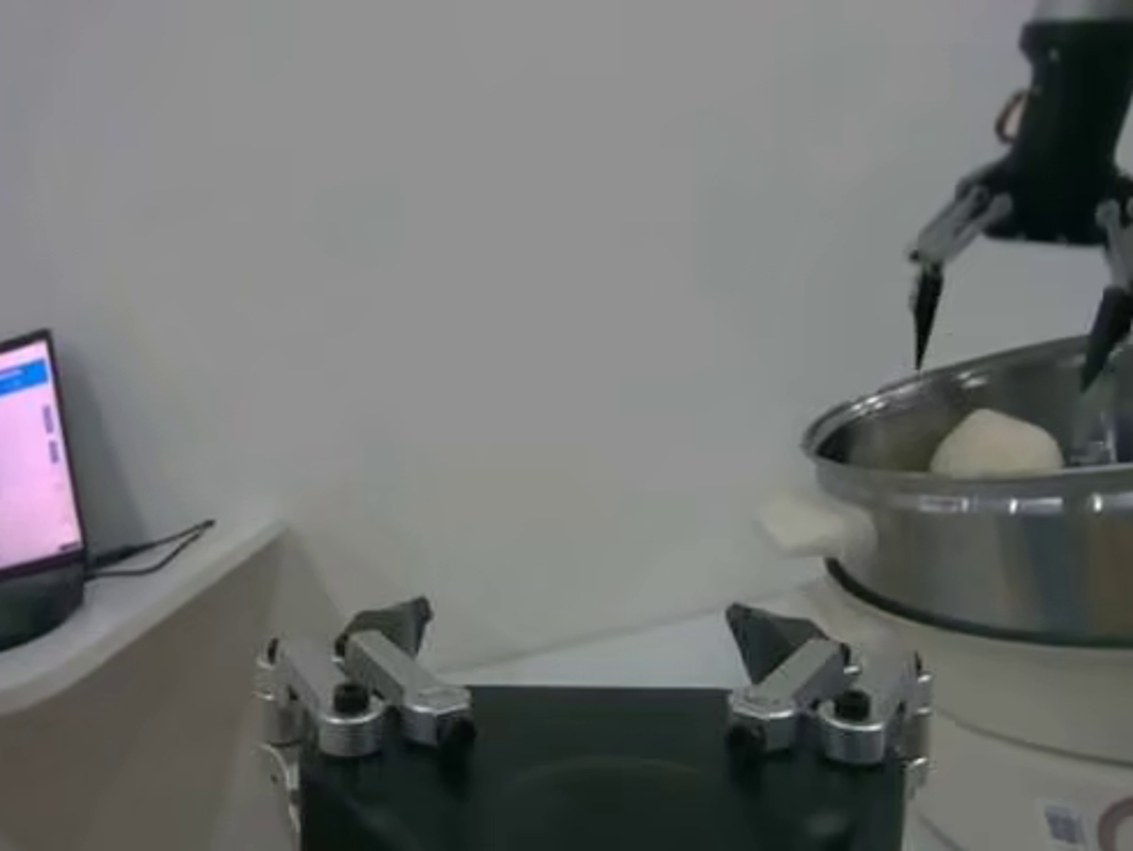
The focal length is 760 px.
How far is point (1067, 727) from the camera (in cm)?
31.2
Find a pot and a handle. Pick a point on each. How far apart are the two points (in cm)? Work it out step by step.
Pot: at (1120, 551), depth: about 27.6 cm
Handle: at (817, 528), depth: about 36.0 cm
Gap across the image: about 8.3 cm
Depth gap = 36.0 - 27.6 = 8.4 cm
Distance = sqrt(gap across the image^2 + depth gap^2) = sqrt(8.3^2 + 8.4^2) = 11.8 cm
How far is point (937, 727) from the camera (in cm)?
36.5
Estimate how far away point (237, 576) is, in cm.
82.1
